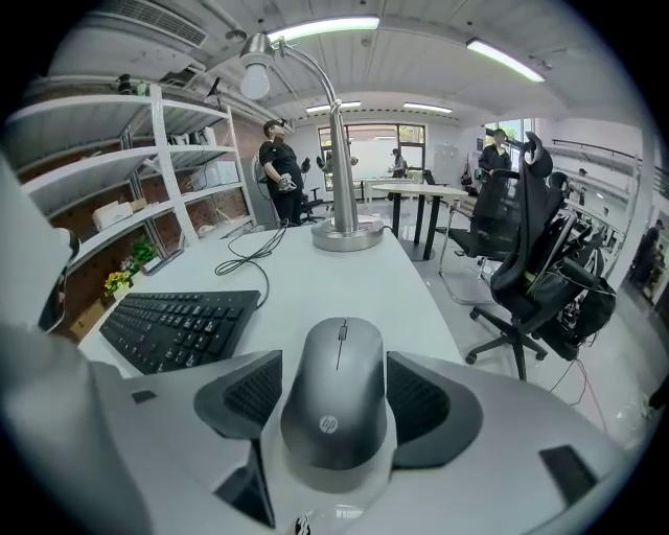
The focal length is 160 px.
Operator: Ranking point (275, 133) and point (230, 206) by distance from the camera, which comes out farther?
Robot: My answer is point (230, 206).
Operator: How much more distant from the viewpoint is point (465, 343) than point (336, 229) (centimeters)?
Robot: by 52.2 cm
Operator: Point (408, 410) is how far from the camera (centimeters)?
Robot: Maybe 7.4 cm.
